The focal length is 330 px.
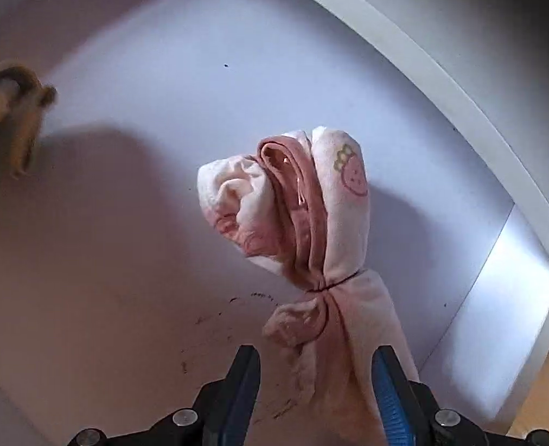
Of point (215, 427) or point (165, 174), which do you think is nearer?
point (215, 427)

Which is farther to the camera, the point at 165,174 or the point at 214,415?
the point at 165,174

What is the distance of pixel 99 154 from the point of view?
16.4 cm

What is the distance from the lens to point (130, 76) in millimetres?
176

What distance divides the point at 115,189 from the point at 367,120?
153 millimetres

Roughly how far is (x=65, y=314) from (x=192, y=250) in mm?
77

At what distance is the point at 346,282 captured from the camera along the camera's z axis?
0.129 m

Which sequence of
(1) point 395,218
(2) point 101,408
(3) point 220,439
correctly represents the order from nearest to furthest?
(3) point 220,439
(2) point 101,408
(1) point 395,218

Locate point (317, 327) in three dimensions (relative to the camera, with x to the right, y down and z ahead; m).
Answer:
(0.017, 0.042, 0.128)

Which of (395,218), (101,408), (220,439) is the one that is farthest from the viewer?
(395,218)

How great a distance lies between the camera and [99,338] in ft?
0.470

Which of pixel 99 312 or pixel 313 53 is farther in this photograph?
pixel 313 53

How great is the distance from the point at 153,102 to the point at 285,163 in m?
0.097

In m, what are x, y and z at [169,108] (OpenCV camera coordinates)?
(-0.061, -0.066, 0.176)

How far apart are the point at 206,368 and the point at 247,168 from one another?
9.6cm

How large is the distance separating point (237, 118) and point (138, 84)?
0.066 m

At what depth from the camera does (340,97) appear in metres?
0.198

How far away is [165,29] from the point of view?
0.618 ft

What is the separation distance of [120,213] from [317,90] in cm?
13.5

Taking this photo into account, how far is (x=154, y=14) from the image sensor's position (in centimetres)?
19.0

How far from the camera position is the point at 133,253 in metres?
0.157

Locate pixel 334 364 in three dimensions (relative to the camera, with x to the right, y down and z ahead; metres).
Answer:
(0.024, 0.058, 0.127)

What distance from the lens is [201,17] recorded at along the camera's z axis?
0.640ft
